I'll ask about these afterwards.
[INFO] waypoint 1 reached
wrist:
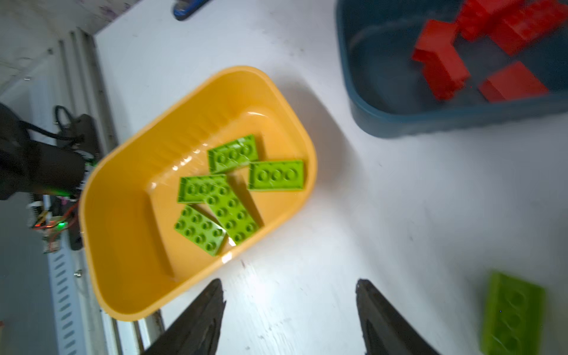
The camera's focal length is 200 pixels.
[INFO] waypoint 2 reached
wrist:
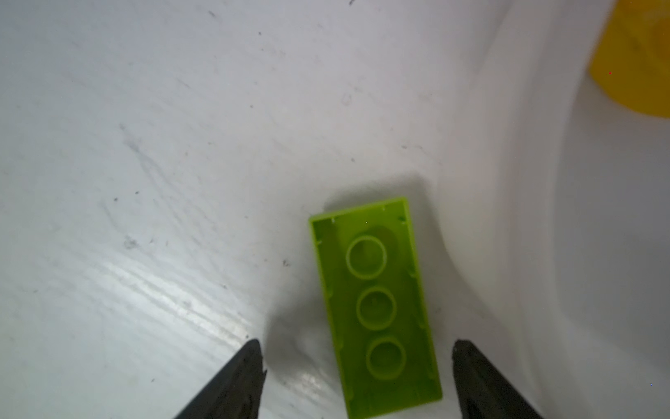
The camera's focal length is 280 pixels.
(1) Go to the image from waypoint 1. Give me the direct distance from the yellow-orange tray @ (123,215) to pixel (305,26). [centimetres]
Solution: 33.5 cm
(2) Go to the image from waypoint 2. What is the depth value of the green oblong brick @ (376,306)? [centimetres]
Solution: 9.1 cm
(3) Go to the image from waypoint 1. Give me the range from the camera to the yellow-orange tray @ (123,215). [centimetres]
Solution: 24.7 cm
